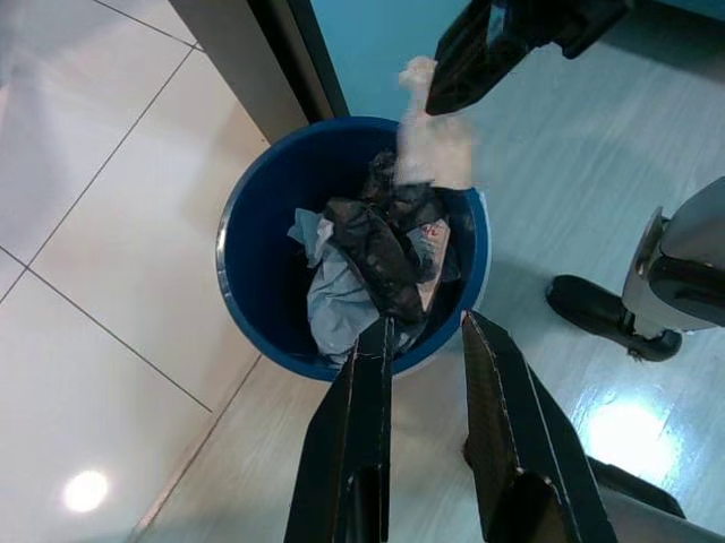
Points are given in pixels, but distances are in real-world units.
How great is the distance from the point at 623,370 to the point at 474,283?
33.8 cm

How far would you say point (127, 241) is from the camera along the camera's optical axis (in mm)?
861

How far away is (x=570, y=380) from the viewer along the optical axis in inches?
25.72

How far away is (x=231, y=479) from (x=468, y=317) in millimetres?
705

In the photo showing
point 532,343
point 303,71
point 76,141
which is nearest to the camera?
point 303,71

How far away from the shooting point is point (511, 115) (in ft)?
2.61

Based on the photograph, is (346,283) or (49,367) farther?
(49,367)

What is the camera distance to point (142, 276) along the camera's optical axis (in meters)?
0.83

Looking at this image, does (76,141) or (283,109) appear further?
(76,141)

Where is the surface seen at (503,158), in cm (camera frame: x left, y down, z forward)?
(-22.4, -18.7, 77.5)

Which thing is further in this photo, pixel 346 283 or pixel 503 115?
pixel 503 115

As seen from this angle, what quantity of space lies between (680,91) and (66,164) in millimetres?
1140

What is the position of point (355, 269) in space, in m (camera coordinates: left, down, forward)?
(0.017, -0.001, 0.560)

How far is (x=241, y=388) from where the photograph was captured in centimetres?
73.6

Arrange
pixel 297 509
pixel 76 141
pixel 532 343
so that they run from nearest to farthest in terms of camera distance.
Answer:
pixel 297 509, pixel 532 343, pixel 76 141

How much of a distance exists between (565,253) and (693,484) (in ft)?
1.12

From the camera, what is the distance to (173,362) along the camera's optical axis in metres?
0.77

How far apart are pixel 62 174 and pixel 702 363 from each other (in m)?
1.16

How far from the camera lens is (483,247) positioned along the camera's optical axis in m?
0.46

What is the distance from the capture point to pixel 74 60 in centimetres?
101.2

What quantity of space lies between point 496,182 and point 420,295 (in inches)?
12.55

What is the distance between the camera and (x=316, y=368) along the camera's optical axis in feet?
1.45

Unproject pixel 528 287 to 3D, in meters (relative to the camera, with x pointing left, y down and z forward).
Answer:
(-0.241, 0.027, 0.703)
